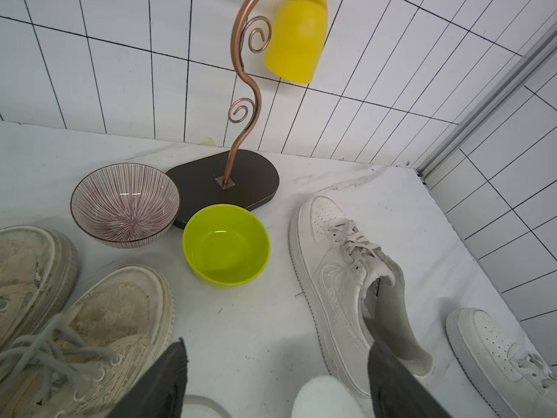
### how far is the point at (461, 80) from the point at (526, 330) in real life
Close to 52.2 cm.

### How far away from the viewer does the point at (461, 80) sit?
Somewhere near 55.4 cm.

### The point at (504, 319) and the point at (101, 145): which one is nearer to the camera?
Going with the point at (101, 145).

### Camera-to-point at (424, 42) range?
I'd say 46.5 cm.

### Need depth of the point at (526, 330) from the camera.
54.8 cm, roughly.

### How far is the point at (429, 250) from where the picture was taken?
The camera is 53.1 cm from the point at (429, 250).

### how far away is the point at (508, 33) from the camera in this shot
I'd estimate 49.7 cm.

